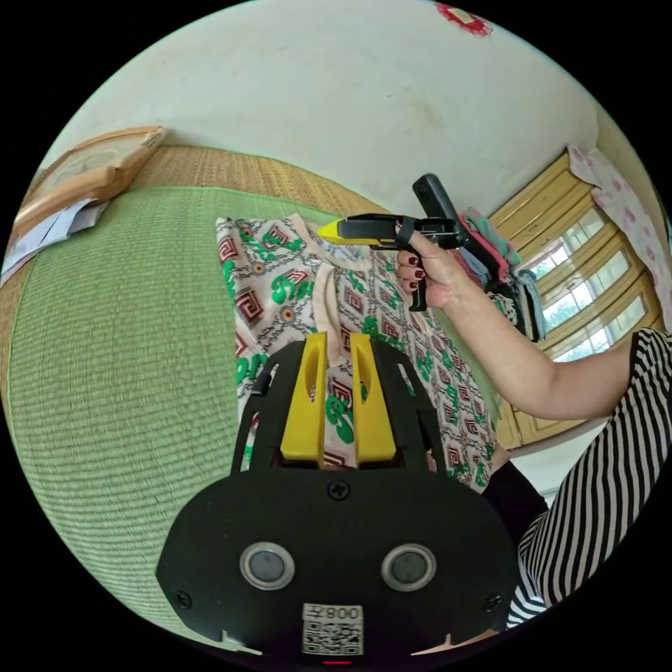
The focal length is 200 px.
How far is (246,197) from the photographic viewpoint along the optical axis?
36.2 cm

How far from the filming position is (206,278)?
242 mm

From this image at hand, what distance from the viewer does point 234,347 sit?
0.760 ft

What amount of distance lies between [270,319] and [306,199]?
48.4cm

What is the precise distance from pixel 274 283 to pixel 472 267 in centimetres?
152.7

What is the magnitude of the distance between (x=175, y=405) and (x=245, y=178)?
58.1 cm

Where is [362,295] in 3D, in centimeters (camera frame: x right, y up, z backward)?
(4.7, 10.5, -43.1)

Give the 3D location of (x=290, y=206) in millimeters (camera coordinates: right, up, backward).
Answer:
(-135, 359, -440)

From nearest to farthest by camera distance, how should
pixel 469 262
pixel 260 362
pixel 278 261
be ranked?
pixel 260 362
pixel 278 261
pixel 469 262

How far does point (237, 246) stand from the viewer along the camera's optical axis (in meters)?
0.286

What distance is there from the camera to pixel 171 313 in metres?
0.194

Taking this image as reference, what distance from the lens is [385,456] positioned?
6.2 centimetres

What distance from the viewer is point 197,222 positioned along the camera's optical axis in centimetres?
26.3

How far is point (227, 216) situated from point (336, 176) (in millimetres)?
748

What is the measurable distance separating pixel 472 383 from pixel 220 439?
72.3cm

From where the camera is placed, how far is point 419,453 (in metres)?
0.060

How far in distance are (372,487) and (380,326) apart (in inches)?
15.04

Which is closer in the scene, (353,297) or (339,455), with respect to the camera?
(339,455)

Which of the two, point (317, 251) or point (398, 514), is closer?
point (398, 514)

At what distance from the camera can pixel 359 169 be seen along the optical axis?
0.760 m

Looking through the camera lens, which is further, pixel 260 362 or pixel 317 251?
pixel 317 251

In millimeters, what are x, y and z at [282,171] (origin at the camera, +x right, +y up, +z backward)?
(-211, 613, -526)

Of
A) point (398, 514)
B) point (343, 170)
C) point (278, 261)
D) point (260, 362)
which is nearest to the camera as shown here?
point (398, 514)
